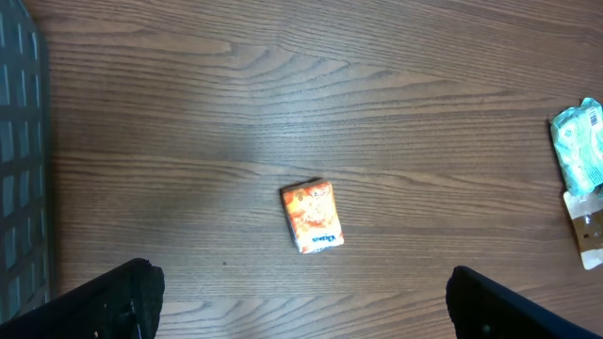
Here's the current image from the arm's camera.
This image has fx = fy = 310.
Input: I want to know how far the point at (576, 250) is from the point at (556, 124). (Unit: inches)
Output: 8.6in
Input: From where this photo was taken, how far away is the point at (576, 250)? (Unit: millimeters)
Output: 482mm
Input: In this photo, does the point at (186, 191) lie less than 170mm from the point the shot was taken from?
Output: no
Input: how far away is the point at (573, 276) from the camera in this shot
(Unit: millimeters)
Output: 489mm
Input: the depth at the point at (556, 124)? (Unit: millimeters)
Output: 418mm
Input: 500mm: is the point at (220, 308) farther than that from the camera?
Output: no
